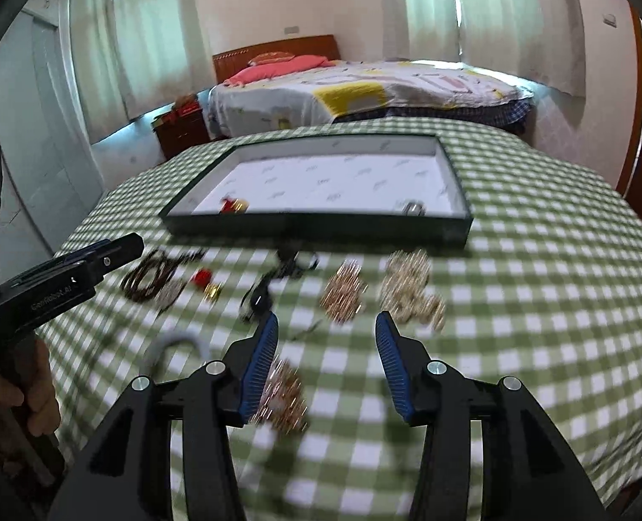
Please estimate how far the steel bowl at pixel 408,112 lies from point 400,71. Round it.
I don't see the steel bowl anywhere in the frame.
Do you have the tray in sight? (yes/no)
yes
